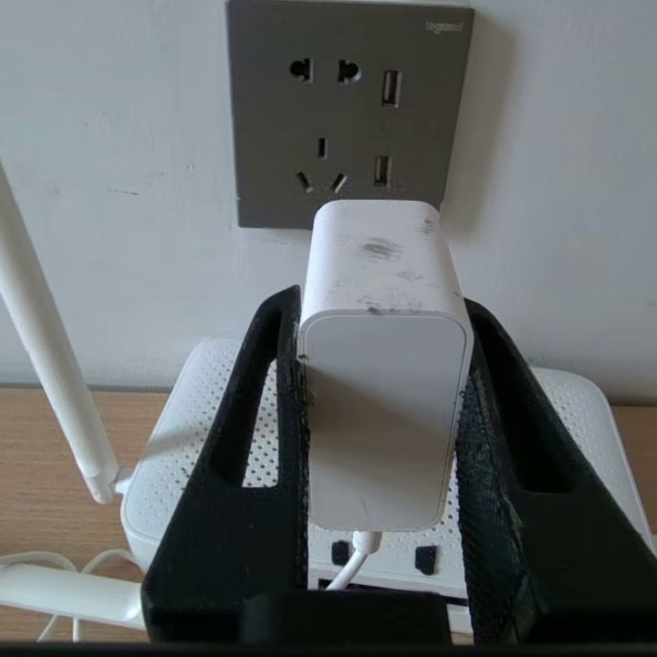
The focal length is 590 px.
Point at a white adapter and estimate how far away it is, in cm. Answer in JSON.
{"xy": [384, 329], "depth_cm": 9.8}
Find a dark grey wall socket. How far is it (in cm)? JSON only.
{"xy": [344, 67], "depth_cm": 20.7}
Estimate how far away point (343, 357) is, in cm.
10.2
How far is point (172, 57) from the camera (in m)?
0.213
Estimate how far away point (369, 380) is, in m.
0.105
